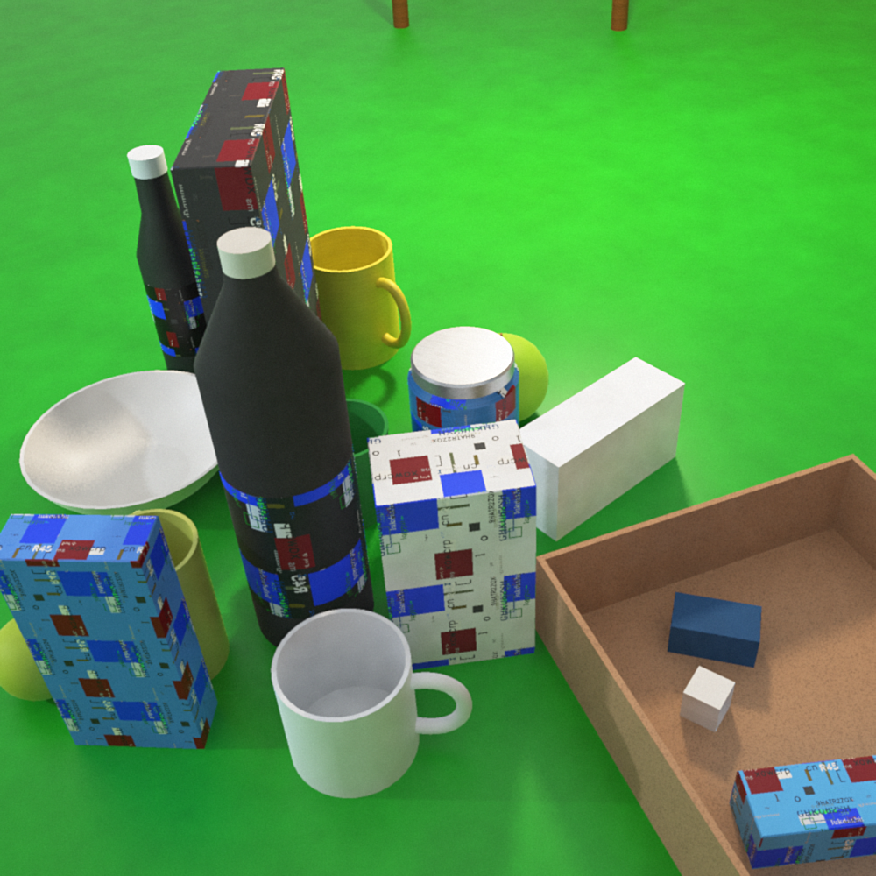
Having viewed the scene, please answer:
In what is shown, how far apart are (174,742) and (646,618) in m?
0.340

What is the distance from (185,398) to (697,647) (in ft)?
1.650

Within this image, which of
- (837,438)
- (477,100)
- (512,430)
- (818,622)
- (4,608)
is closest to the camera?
(512,430)

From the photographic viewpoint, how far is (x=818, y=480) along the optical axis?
2.465 feet

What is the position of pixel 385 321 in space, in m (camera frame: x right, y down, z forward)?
(-0.051, -0.113, 0.980)

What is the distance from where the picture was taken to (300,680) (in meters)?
0.668

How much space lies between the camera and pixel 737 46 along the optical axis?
5.341 feet

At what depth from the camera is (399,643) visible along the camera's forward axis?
64.0cm

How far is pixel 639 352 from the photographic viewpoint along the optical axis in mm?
997

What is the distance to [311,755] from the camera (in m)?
0.621

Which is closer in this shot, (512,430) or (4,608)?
(512,430)

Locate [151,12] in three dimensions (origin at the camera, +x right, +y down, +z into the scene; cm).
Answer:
(-54.6, -80.9, 193.0)

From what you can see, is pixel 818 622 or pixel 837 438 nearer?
pixel 818 622

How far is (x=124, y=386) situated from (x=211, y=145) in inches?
11.93

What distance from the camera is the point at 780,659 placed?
703mm

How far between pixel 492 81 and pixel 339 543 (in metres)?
1.099

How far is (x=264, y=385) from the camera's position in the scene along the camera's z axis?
1.907 ft
